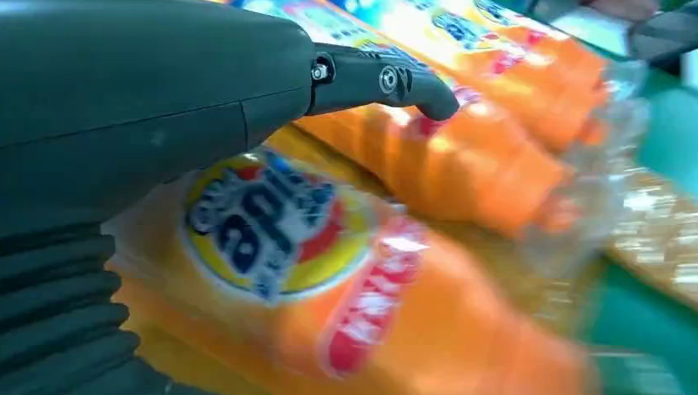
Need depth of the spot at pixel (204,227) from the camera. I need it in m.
0.117 meters
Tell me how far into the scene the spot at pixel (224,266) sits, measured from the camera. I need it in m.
0.113 meters
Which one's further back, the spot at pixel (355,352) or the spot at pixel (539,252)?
the spot at pixel (539,252)
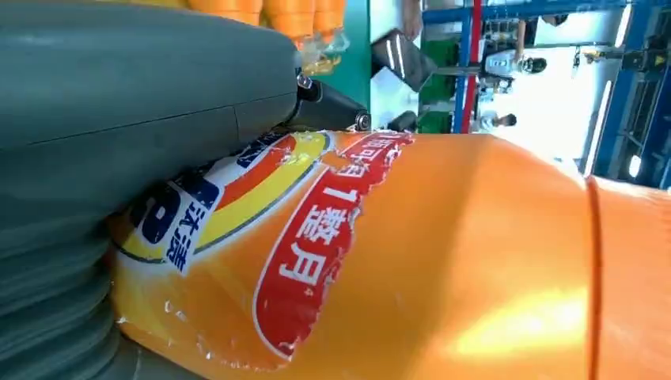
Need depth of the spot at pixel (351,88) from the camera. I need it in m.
0.702 meters
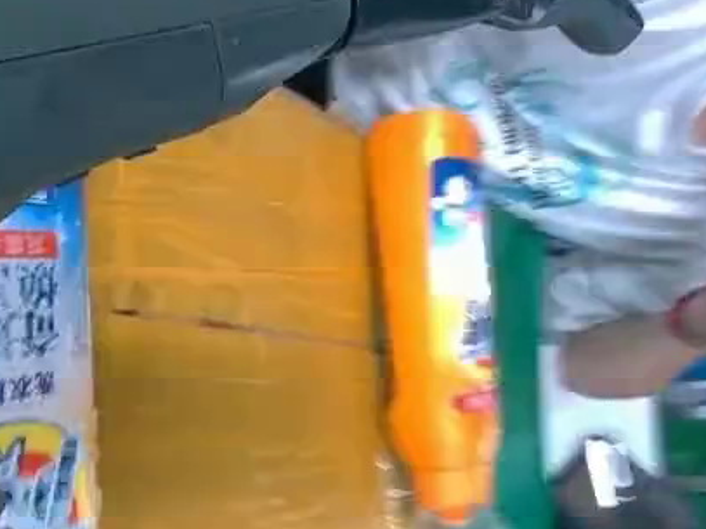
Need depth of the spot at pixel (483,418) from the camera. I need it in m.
0.474 meters
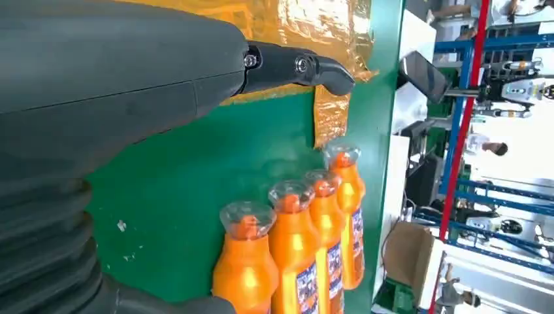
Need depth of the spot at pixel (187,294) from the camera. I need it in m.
0.299 meters
